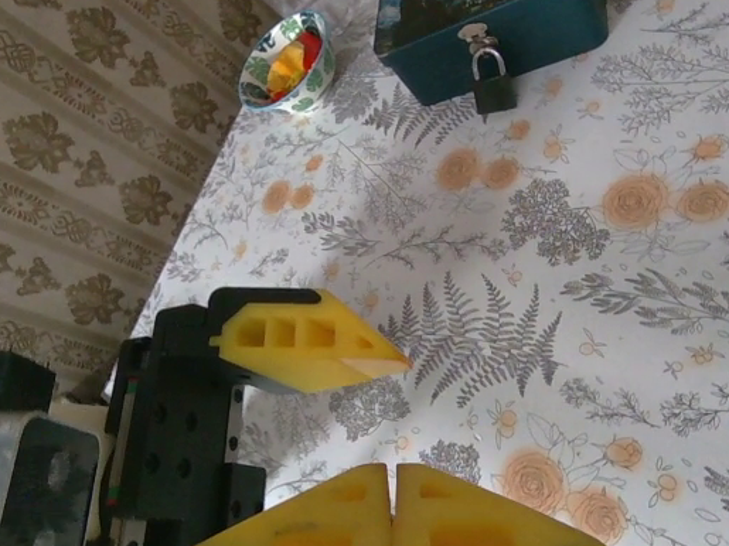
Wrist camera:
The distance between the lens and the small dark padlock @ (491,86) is 17 in.
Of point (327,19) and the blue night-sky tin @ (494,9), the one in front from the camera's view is the blue night-sky tin @ (494,9).
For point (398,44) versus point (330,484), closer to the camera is point (330,484).
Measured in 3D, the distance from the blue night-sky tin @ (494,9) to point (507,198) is 5 in.
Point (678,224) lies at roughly 13 in from the camera.
